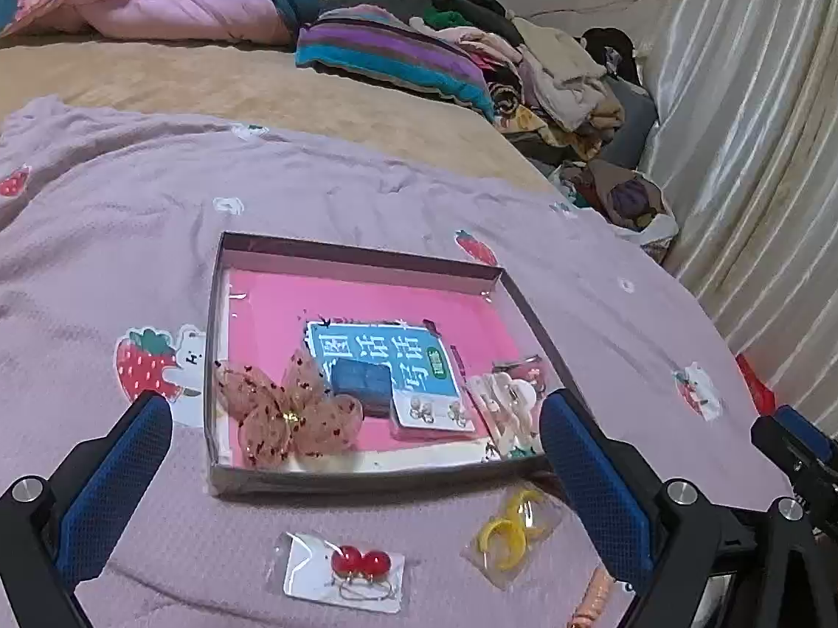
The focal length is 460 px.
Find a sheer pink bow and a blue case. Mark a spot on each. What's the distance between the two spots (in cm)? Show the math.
Sheer pink bow: pixel (291, 415), depth ≈ 27.1 cm
Blue case: pixel (363, 385), depth ≈ 31.4 cm
Offset across the image ≈ 4.6 cm
Depth offset = 31.4 - 27.1 = 4.3 cm
Total distance = √(offset across the image² + depth offset²) = √(4.6² + 4.3²) = 6.3 cm
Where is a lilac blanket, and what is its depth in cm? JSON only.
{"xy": [22, 282], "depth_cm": 29.6}
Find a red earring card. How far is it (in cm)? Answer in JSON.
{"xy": [343, 581], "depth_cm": 21.4}
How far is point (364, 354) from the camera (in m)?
0.37
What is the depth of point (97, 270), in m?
0.34
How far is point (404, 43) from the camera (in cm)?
115.6
